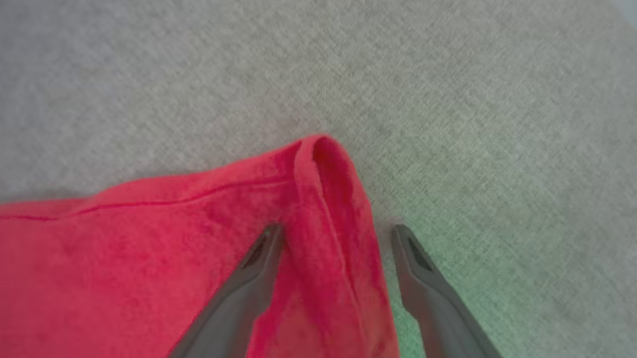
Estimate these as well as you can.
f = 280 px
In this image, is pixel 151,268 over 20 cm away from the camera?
Nope.
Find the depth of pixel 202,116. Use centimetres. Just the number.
10.0
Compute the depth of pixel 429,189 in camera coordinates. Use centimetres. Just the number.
10.5
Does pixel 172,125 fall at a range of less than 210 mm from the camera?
Yep.
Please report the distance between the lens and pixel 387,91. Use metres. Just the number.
0.106
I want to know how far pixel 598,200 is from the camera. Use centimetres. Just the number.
11.2
